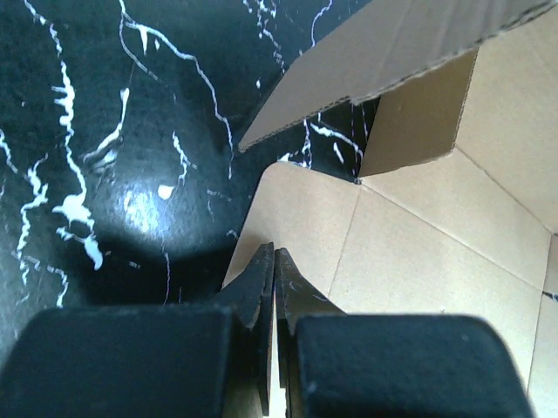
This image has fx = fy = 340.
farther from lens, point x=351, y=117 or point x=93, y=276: Point x=351, y=117.
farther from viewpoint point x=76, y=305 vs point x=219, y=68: Point x=219, y=68.
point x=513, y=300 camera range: 10.6 inches.
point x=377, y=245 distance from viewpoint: 7.5 inches.
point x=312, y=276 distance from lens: 6.6 inches.
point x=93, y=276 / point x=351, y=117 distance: 5.6 inches.
